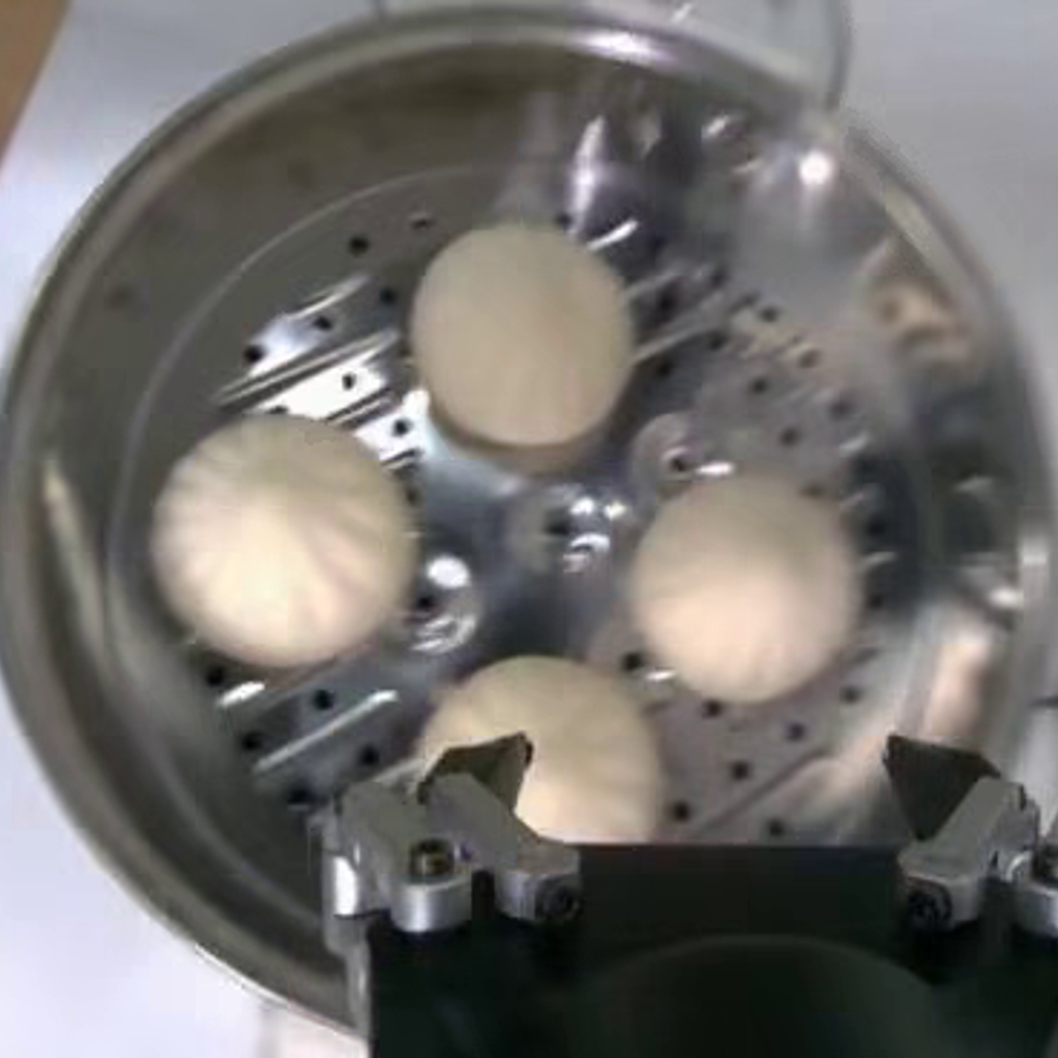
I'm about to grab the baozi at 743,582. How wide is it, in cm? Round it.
Somewhere near 7 centimetres.
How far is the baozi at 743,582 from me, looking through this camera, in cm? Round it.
The depth is 29 centimetres.
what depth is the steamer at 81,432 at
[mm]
The steamer at 81,432 sits about 266 millimetres away.
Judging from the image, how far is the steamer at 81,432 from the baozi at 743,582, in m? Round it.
Around 0.20 metres.
